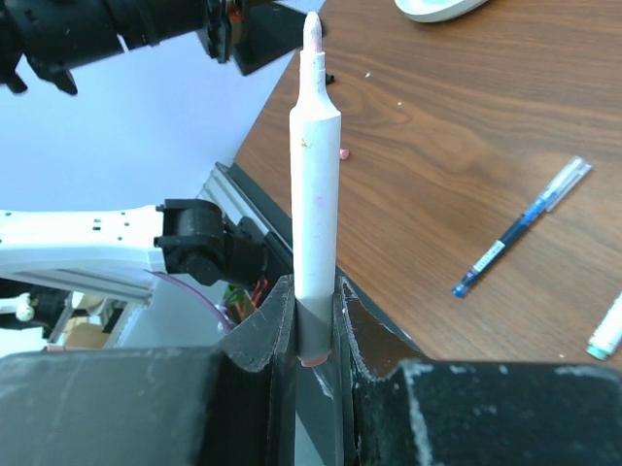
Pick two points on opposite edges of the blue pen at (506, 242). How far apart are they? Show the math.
Actual size: about 14.3 cm
Edges: (456, 296), (585, 160)
Apparent size = sqrt((585 - 456)^2 + (296 - 160)^2) = 187 px
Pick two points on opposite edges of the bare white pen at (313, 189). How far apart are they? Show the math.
Actual size: about 1.2 cm
Edges: (292, 189), (337, 189)
Apparent size = 337 - 292 = 45 px
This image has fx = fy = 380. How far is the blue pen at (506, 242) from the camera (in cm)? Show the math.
Distance from the camera = focal length * actual size / apparent size = 380 * 14.3 / 187 = 29.1 cm
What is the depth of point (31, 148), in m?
0.57
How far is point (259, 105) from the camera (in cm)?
71.1
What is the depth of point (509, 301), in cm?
29.7
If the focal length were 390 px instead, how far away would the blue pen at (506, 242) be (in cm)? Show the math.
Distance from the camera = focal length * actual size / apparent size = 390 * 14.3 / 187 = 29.8 cm
